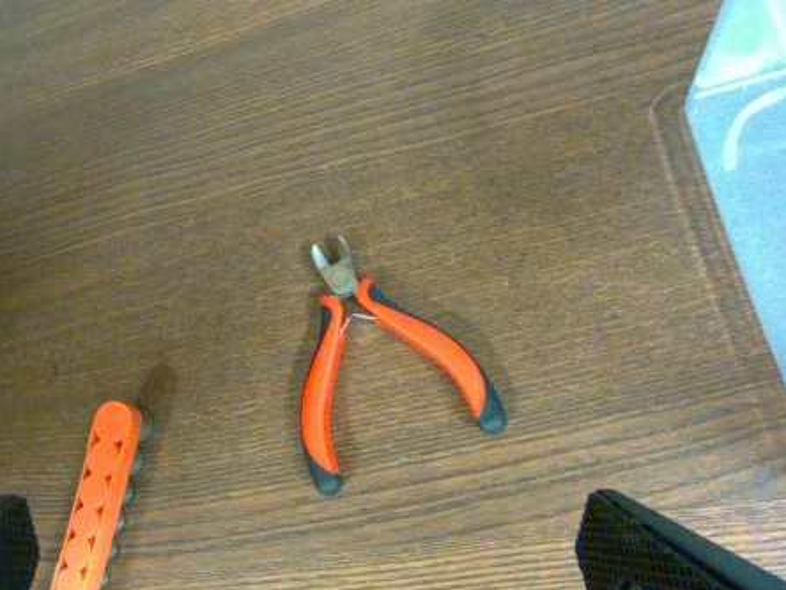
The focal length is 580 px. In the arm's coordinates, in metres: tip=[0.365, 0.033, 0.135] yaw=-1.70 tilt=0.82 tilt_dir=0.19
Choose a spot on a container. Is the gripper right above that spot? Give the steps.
Container: at (779, 98)
Spot straight below the gripper: (423, 515)
Error right in the image ≈ 0.114 m
Error up in the image ≈ 0.112 m
Image right, in the arm's axes = (cos(yaw), sin(yaw)) = (cos(-1.70), sin(-1.70)) = (-0.129, -0.992)
Image up, in the arm's axes = (-sin(yaw), cos(yaw)) = (0.992, -0.129)
Move = error right · image right + error up · image up = 0.114 · (-0.129, -0.992) + 0.112 · (0.992, -0.129) = (0.096, -0.128) m
New position = tip + move = (0.365, 0.033) + (0.096, -0.128) = (0.461, -0.095) m
Length of the move = √(0.096² + (-0.128)²) = 0.160 m
Lined up (within 0.02 m)? 0.160 ≥ 0.02, so no
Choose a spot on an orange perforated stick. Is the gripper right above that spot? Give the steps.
Orange perforated stick: at (119, 422)
Spot straight below the gripper: (423, 515)
Error right in the image ≈ -0.128 m
Error up in the image ≈ 0.038 m
Image right, in the arm's axes = (cos(yaw), sin(yaw)) = (cos(-1.70), sin(-1.70)) = (-0.129, -0.992)
Image up, in the arm's axes = (-sin(yaw), cos(yaw)) = (0.992, -0.129)
Move = error right · image right + error up · image up = -0.128 · (-0.129, -0.992) + 0.038 · (0.992, -0.129) = (0.054, 0.122) m
New position = tip + move = (0.365, 0.033) + (0.054, 0.122) = (0.419, 0.155) m
Length of the move = √(0.054² + 0.122²) = 0.133 m
Lined up (within 0.02 m)? 0.133 ≥ 0.02, so no
